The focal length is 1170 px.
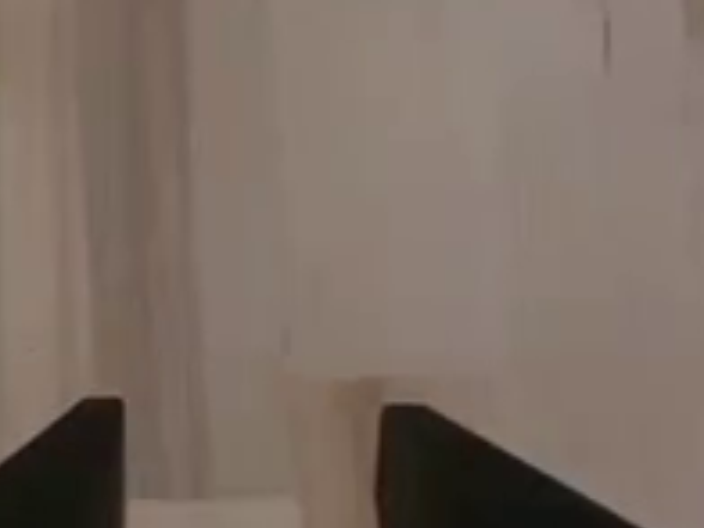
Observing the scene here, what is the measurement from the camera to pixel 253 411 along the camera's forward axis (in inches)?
10.30

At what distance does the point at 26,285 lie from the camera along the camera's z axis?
268 millimetres

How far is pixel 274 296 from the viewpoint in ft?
0.861

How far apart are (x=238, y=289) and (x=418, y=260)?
0.040m

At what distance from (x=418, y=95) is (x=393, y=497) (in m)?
0.171

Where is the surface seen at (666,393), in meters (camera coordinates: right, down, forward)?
(0.063, 0.027, 0.254)

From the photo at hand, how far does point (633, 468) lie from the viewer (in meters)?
0.254

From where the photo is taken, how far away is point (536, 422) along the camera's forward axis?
0.256 m

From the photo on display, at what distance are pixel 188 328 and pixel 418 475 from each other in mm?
176

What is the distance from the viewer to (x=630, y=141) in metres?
0.257

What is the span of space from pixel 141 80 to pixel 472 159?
7.7 cm

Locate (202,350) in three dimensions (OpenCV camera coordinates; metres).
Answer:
(-0.035, 0.020, 0.263)

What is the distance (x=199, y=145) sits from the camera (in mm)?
265

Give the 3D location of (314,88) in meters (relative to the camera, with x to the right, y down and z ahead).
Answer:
(-0.010, -0.040, 0.263)

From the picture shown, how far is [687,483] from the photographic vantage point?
0.253m

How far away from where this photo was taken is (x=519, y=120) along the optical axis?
0.259m
